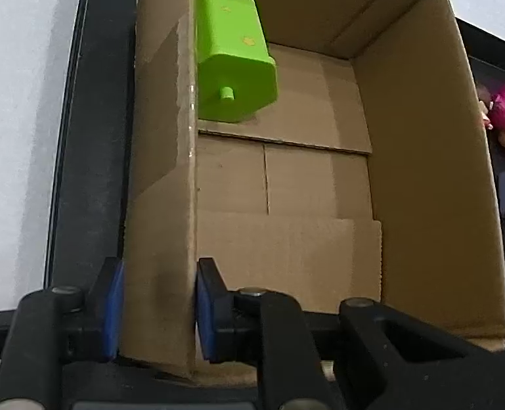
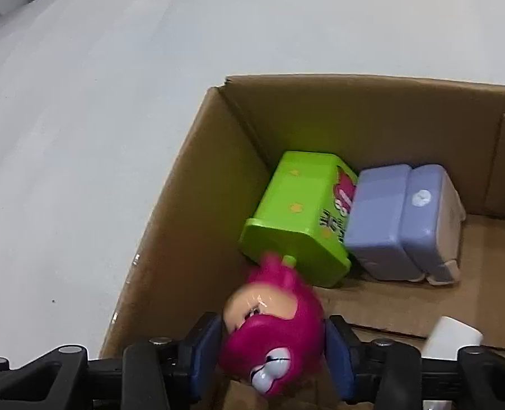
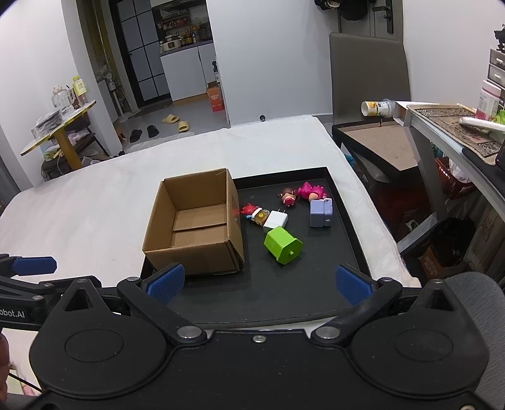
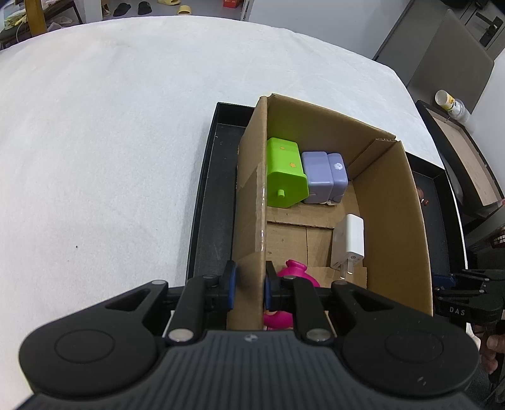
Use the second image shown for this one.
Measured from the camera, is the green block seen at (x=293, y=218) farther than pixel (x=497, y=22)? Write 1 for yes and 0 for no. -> 0
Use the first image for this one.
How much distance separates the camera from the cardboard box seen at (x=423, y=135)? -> 10.1 inches.
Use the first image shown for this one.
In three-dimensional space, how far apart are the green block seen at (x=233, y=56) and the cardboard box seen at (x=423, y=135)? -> ~4.5 inches
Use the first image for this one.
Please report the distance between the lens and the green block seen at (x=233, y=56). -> Maybe 8.7 inches.
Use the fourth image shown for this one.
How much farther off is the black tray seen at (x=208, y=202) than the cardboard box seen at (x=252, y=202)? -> I'd say 3.4 inches.
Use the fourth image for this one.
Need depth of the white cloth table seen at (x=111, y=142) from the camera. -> Close to 9.7 inches.
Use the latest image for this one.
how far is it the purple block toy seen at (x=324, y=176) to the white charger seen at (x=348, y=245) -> About 2.8 inches.
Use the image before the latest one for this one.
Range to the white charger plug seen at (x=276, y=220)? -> Roughly 18.9 inches from the viewpoint.
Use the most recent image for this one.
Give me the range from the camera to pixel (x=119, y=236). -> Roughly 8.1 inches from the viewpoint.
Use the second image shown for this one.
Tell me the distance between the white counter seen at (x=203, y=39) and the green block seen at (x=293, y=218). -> It's about 11.7 inches.
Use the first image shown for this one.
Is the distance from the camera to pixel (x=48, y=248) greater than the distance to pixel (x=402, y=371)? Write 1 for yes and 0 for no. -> 1
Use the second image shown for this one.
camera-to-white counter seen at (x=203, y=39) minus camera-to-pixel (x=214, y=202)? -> By about 8.6 inches.
